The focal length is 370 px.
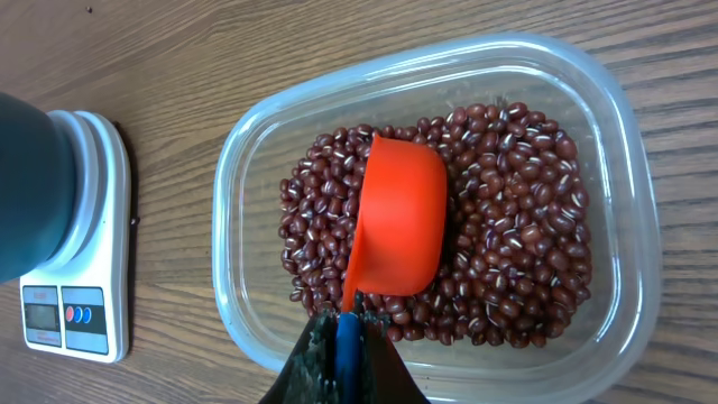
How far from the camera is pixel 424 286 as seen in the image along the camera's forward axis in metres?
0.13

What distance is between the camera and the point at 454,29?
0.648ft

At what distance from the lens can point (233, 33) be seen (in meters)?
0.28

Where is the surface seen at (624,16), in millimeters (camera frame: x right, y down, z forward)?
(119, -82, 161)

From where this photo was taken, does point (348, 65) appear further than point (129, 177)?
No

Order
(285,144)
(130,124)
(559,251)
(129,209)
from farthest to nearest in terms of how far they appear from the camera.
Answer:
(130,124) > (129,209) > (285,144) > (559,251)

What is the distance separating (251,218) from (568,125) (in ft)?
0.45

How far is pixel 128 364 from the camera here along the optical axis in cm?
30.1

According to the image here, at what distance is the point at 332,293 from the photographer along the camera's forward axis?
0.519 ft

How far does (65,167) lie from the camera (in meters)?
0.28

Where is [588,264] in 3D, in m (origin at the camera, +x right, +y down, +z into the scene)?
(0.078, 0.021, 0.121)

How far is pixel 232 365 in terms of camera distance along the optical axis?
0.810 ft

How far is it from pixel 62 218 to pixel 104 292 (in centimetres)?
6.6

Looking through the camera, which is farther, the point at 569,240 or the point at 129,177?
the point at 129,177

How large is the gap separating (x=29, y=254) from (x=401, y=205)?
29.9 centimetres

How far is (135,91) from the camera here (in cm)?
33.6

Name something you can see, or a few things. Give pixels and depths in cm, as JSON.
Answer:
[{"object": "tub", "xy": [634, 225], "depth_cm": 9.2}]

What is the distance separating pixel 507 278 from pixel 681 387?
8.4 cm
